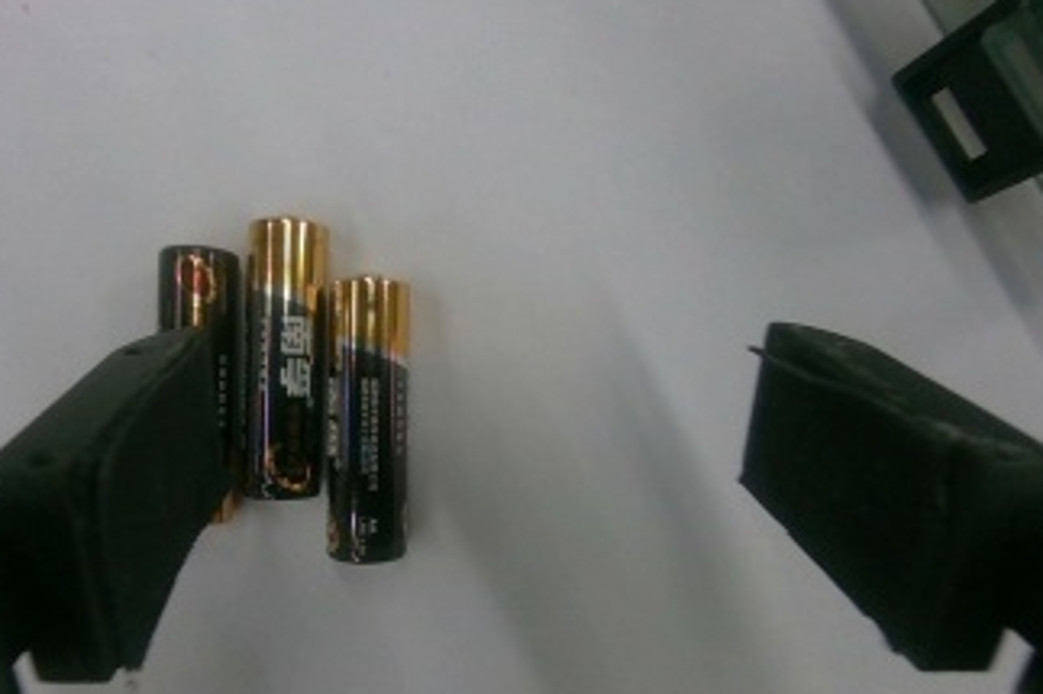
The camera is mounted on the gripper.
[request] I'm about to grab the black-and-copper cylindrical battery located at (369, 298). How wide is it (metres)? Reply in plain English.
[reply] The real-world width of the black-and-copper cylindrical battery located at (369, 298) is close to 0.013 m.
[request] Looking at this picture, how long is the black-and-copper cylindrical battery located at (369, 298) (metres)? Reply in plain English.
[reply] The object referred to as the black-and-copper cylindrical battery located at (369, 298) is roughly 0.048 m long.
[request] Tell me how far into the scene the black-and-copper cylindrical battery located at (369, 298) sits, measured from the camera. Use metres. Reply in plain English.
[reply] The black-and-copper cylindrical battery located at (369, 298) sits 0.121 m from the camera.
